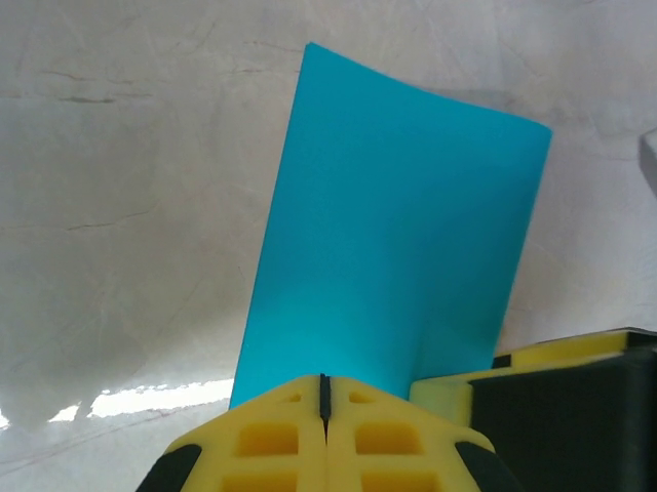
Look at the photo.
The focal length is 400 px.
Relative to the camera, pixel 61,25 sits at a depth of 8.0 cm.
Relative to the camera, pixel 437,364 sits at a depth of 15.5 cm.
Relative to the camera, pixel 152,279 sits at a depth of 9.9 cm.
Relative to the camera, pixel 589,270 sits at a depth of 20.0 cm.
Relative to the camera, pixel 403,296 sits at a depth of 14.0 cm.
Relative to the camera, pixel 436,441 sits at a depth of 6.2 cm.
